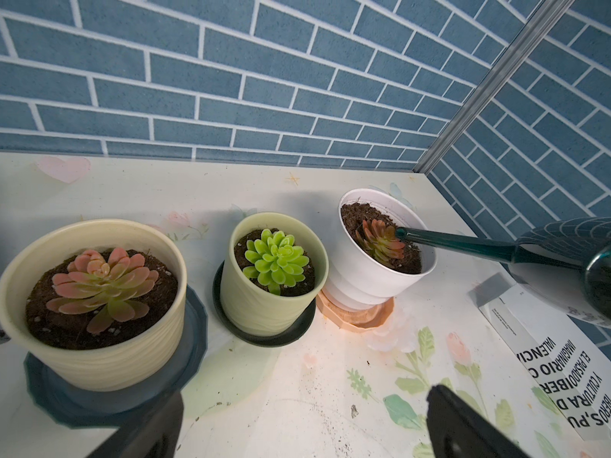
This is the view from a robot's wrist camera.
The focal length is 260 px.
What left-right shift would put the TCP in line with the round white pot located at <374, 277>?
[A] 0.07m to the left
[B] 0.07m to the right
Answer: B
How far forward until the jaws are level with the round white pot located at <374, 277>?
[A] 0.11m
[B] 0.24m
[C] 0.16m
Answer: C
